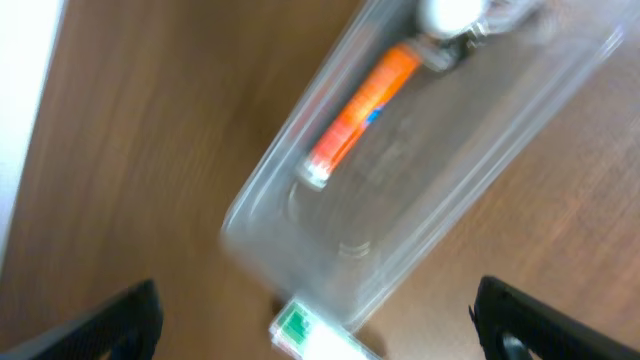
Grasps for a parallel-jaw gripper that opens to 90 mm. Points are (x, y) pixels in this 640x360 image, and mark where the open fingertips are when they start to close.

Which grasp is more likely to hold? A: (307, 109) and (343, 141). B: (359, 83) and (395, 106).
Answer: B

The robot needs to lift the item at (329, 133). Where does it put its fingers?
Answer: [[341, 100], [380, 130]]

